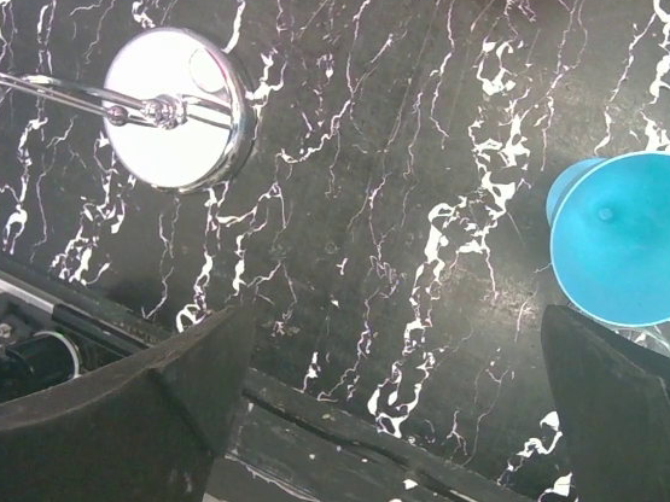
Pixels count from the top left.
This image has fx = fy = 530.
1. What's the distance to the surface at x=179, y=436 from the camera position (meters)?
0.106 m
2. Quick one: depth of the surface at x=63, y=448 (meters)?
0.072 m
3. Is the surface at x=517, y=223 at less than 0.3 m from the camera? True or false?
False
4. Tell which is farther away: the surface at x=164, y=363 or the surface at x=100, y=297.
The surface at x=100, y=297
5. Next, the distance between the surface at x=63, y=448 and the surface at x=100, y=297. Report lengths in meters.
0.535 m
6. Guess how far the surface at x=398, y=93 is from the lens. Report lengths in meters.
0.421 m
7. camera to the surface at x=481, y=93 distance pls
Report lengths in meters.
0.398 m
